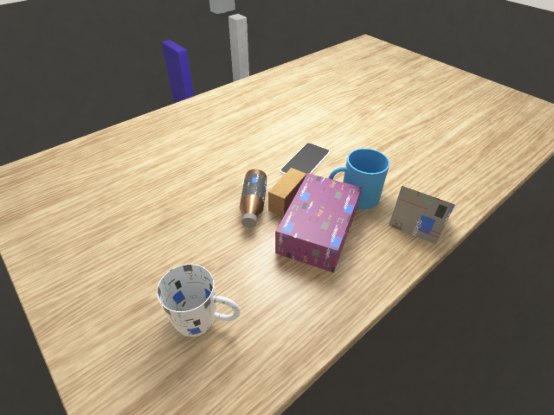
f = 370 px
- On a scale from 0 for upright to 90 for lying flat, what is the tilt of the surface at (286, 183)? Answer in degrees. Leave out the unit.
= 90
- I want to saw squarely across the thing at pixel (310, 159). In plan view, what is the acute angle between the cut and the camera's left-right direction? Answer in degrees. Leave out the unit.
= 32
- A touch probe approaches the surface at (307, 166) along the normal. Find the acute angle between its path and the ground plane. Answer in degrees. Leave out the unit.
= 90
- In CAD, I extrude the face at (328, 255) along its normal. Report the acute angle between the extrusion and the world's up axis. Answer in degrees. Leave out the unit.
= 90
